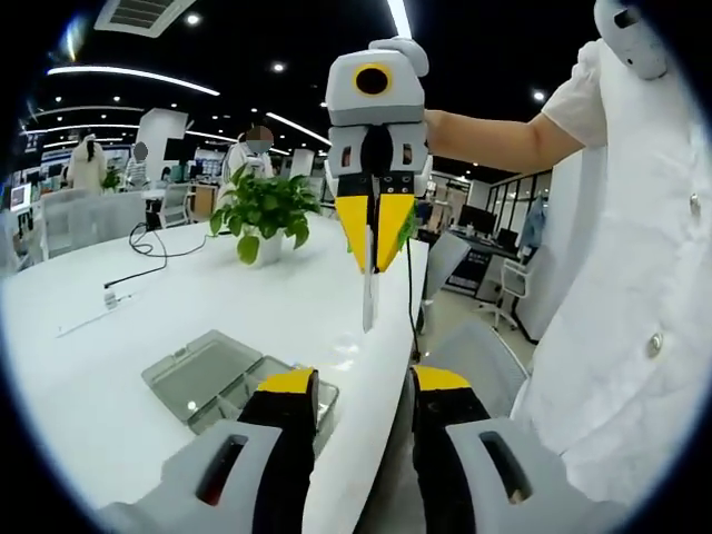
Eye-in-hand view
Pick the nearer of the spot at pixel <452, 313> and the spot at pixel <359, 425>.
Answer:
The spot at pixel <359, 425>.
In terms of distance to the camera, which is greater: the spot at pixel <226, 396> or the spot at pixel <282, 302>?
Answer:
The spot at pixel <282, 302>.
how far away is the spot at pixel <213, 148> from the camera in this shot
I need it in inches.
Answer:
Approximately 174.8 in.
Find the depth of the spot at pixel <286, 139>. I need it in inches.
Answer:
Approximately 205.7 in.
Let me know the depth of the spot at pixel <401, 292>. I need it in inches.
Answer:
Approximately 29.2 in.
I need the actual distance from the spot at pixel <282, 302> to the spot at pixel <286, 139>, not the on-screen one. I need it in inches.
Answer:
Approximately 237.2 in.
